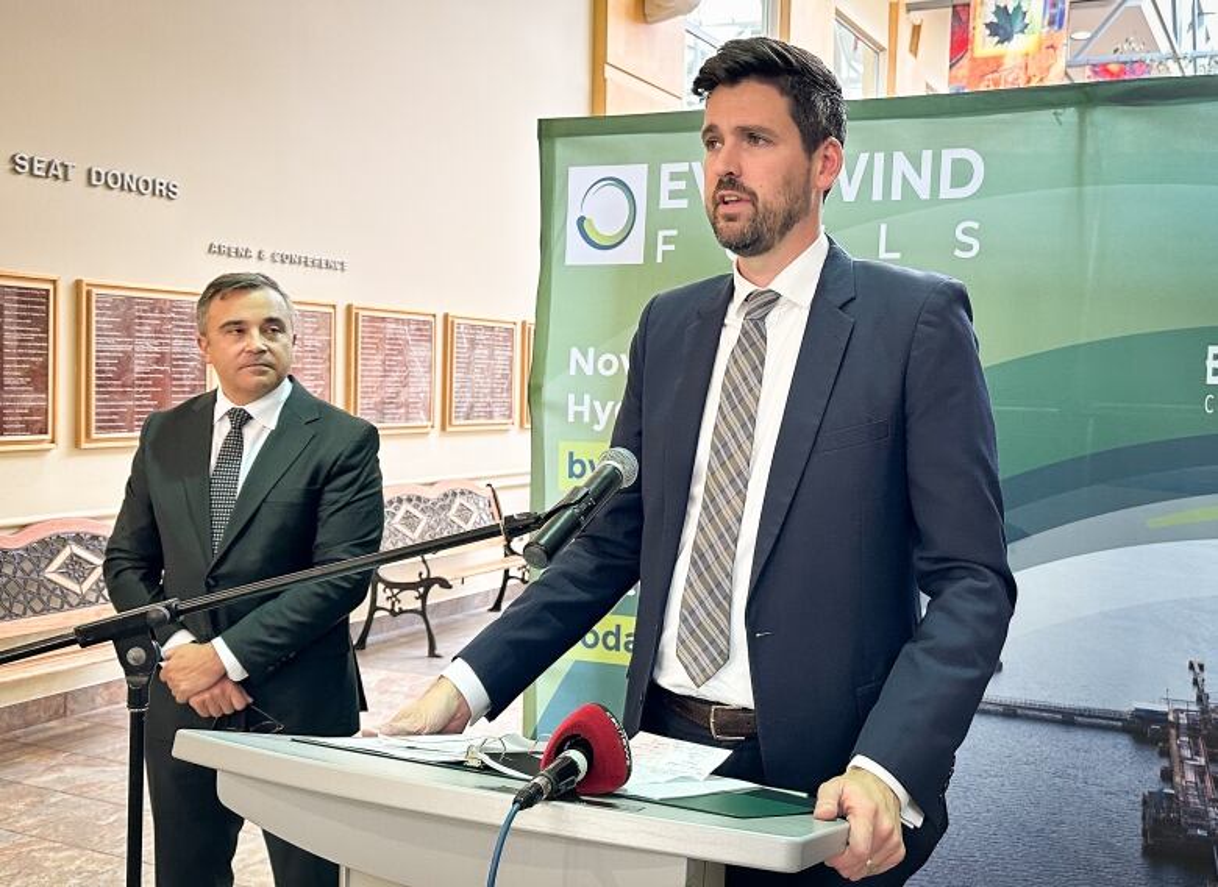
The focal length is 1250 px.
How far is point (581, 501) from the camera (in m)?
1.44
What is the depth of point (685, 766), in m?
1.32
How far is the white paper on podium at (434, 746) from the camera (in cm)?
127.1
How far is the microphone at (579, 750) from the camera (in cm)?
113.0
